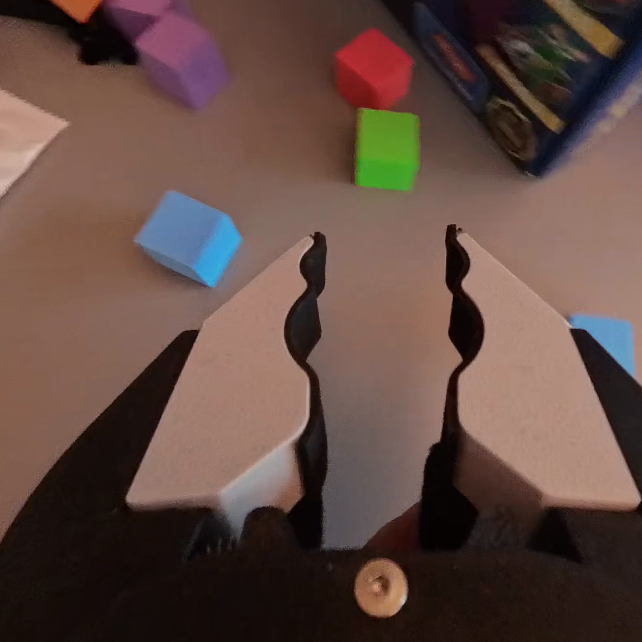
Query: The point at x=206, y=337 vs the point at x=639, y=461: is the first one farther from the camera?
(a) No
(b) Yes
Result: b
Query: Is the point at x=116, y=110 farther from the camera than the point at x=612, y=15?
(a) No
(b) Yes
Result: b
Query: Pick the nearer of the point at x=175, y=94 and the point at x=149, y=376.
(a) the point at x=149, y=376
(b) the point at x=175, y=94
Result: a
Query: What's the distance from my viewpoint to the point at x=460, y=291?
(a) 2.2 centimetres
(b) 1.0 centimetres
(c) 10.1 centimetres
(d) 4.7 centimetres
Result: c
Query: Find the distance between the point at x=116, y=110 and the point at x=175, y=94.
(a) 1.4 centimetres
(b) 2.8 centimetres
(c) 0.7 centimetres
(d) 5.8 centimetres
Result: b
